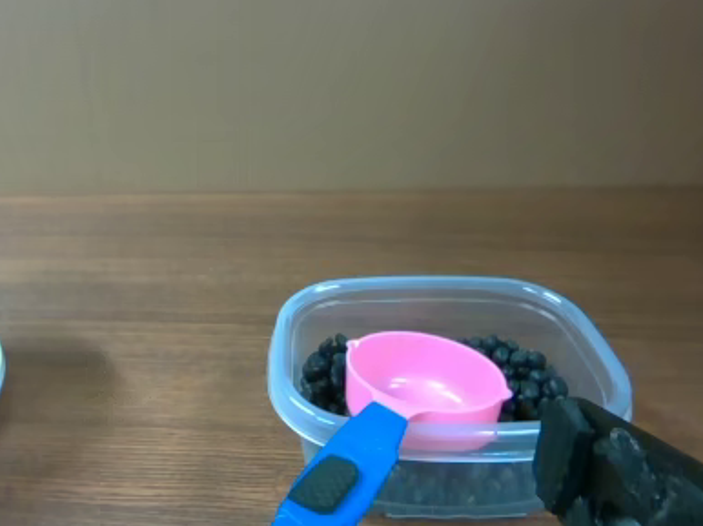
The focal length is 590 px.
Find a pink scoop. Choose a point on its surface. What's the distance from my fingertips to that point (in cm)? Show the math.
Where the fingertips would meet: at (267, 424), depth ~ 9.5 cm
Pink scoop: at (417, 374), depth ~ 30.6 cm
Forward = object depth - fingertip depth = 30.6 - 9.5 = 21.1 cm
Right of the fingertips ~ 7.7 cm
Down from the fingertips ~ 5.1 cm
Total distance = sqrt(forward**2 + right**2 + down**2) = sqrt(21.1**2 + 7.7**2 + 5.1**2) = 23.0 cm
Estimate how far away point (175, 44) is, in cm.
57.8
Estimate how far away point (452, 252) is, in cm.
51.0
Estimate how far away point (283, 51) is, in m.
0.57
